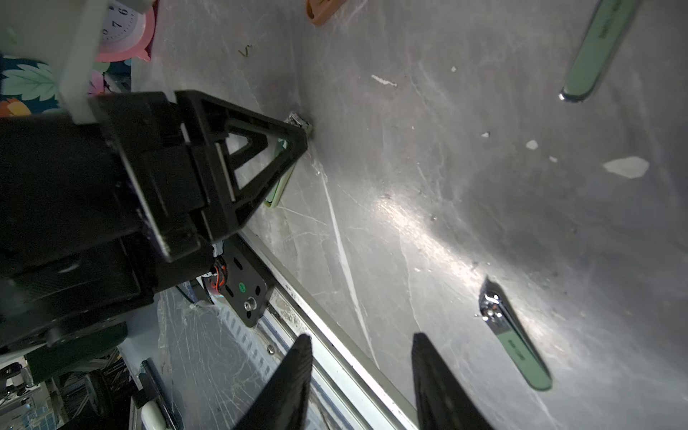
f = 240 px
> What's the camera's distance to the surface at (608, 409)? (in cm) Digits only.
12.0
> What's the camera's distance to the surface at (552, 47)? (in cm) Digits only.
10.8
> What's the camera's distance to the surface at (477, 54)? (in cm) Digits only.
12.2
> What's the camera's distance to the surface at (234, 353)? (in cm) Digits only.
29.5
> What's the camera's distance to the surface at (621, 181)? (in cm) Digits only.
10.4
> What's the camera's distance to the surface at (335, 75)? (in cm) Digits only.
16.4
